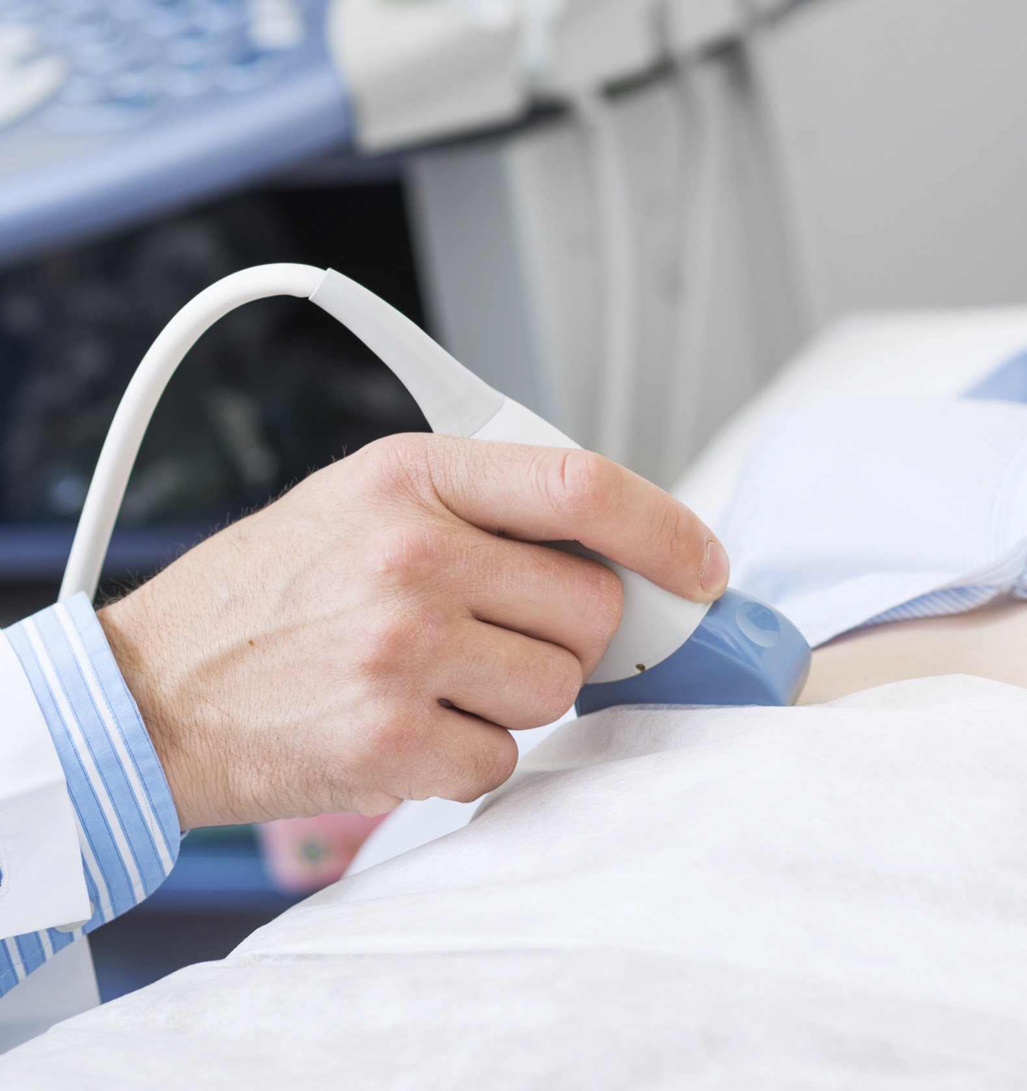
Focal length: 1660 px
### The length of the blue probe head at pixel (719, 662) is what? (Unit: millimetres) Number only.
63

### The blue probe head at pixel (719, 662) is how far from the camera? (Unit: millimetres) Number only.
434

